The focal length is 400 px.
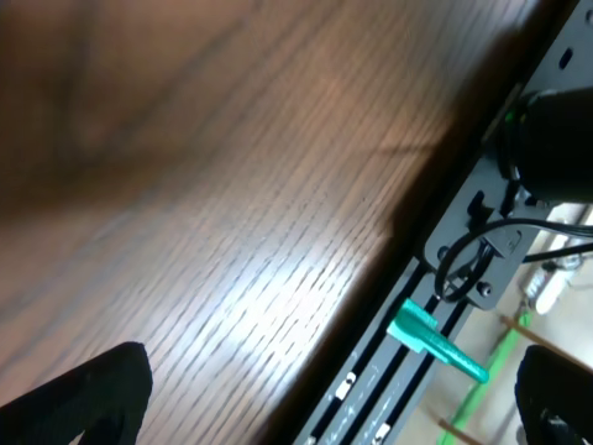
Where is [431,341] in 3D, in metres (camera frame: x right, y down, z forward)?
(0.074, 0.065, 0.212)

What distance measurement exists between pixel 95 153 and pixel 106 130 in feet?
0.04

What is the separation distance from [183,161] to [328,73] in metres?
0.09

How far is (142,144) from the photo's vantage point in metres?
0.19

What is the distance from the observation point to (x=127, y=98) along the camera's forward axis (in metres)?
0.18

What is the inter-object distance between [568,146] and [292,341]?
0.573 feet

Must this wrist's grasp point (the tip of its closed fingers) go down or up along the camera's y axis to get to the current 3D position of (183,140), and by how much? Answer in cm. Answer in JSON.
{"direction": "up", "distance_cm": 7.2}

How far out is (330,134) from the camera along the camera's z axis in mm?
216

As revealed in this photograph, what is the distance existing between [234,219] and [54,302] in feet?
0.28

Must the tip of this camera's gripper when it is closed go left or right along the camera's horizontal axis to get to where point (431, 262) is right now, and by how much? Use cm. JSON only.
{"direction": "right", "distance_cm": 6.6}

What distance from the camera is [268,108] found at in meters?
0.20

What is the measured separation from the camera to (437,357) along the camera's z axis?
0.731 ft

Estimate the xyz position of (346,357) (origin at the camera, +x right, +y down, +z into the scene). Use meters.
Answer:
(0.027, 0.072, 0.213)

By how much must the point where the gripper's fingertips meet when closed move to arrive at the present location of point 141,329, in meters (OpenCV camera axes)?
(-0.080, 0.016, 0.100)

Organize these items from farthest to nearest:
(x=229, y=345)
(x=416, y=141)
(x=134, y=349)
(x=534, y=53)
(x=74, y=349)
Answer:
(x=534, y=53)
(x=416, y=141)
(x=229, y=345)
(x=74, y=349)
(x=134, y=349)

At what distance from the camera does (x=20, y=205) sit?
17.4 centimetres

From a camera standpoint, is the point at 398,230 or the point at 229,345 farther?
the point at 398,230

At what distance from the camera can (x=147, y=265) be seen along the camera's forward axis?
192 mm

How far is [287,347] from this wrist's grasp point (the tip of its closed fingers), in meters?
0.13

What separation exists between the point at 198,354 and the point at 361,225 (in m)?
0.11

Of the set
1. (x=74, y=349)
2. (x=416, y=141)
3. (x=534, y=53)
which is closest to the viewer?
(x=74, y=349)

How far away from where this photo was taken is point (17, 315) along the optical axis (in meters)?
0.18

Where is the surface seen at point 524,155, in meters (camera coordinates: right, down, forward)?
(0.125, -0.037, 0.209)

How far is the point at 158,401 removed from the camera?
0.659ft

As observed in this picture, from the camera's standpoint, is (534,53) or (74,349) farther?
(534,53)

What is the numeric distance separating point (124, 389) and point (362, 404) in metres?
0.16

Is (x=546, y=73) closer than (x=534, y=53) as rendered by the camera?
Yes
